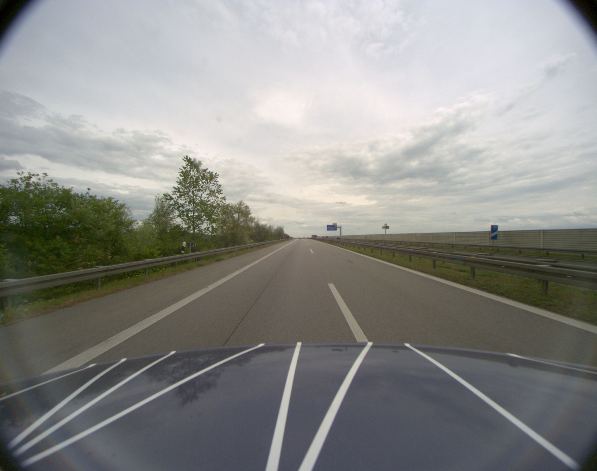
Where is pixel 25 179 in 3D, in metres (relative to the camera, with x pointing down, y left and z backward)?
(-2.28, 10.83, -8.28)

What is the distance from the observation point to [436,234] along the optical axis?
31.6 meters

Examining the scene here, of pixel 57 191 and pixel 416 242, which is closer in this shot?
pixel 57 191

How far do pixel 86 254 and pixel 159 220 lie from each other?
1348 cm

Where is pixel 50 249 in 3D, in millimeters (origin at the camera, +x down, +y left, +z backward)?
(395, 8289, -6975)

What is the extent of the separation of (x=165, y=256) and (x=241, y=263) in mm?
4830

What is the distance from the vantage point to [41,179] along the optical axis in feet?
28.0

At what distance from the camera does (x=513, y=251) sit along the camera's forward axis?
1946 cm

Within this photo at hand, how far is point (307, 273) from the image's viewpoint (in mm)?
9128

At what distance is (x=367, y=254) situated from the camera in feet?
51.4

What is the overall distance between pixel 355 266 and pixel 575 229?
60.2 feet

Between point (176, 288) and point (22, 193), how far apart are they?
25.3 ft

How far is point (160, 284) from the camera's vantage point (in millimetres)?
7694

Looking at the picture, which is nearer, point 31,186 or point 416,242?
point 31,186

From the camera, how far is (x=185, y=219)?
19441 mm

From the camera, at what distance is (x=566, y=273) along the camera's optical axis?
5617mm

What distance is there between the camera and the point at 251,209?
3069 centimetres

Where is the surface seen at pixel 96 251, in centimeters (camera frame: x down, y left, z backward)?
(57, 850, -877)

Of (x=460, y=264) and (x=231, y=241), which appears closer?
(x=460, y=264)

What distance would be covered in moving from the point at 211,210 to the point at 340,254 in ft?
39.0

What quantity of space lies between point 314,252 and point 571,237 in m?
19.4

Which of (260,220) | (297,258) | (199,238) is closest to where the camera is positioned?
(297,258)

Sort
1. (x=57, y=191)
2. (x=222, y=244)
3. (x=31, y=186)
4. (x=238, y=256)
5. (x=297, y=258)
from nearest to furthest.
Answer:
(x=31, y=186) → (x=57, y=191) → (x=297, y=258) → (x=238, y=256) → (x=222, y=244)
